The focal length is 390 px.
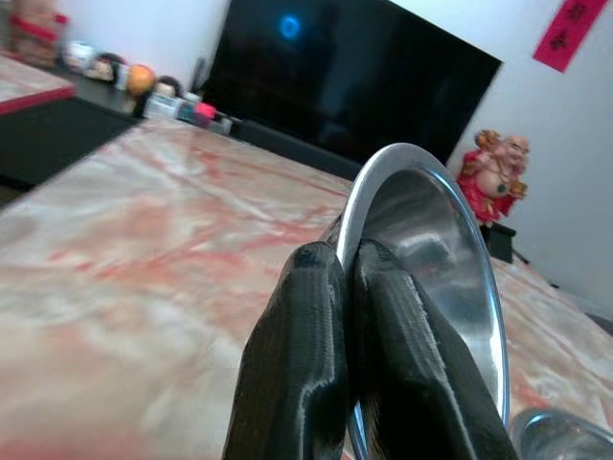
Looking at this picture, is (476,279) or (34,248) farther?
(34,248)

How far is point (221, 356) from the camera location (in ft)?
0.938

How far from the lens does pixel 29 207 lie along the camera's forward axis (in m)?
0.361

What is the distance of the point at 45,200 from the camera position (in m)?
0.380

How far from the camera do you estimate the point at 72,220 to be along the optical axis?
14.46 inches

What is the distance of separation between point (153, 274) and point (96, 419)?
0.145 meters

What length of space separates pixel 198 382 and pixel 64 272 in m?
0.143

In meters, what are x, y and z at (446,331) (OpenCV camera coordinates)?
(0.023, 0.017, 0.064)

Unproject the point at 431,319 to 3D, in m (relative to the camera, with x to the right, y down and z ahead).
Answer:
(0.021, 0.015, 0.065)

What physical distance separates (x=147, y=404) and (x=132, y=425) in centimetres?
1.5

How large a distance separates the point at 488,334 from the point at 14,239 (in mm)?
353

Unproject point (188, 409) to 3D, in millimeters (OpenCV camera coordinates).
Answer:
(-74, 112, 238)

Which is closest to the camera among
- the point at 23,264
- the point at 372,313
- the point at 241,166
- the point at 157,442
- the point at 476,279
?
the point at 372,313

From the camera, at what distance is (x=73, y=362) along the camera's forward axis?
237 mm

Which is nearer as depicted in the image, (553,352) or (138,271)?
(138,271)

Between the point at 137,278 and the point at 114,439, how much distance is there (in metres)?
0.146

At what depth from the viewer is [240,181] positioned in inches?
25.03

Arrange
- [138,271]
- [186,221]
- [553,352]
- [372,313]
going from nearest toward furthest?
[372,313] < [138,271] < [186,221] < [553,352]

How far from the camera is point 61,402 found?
21.4 centimetres

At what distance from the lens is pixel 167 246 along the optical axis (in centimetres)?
38.8

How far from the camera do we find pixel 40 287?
280 millimetres

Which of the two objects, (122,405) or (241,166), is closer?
(122,405)

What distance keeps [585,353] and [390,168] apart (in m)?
0.623
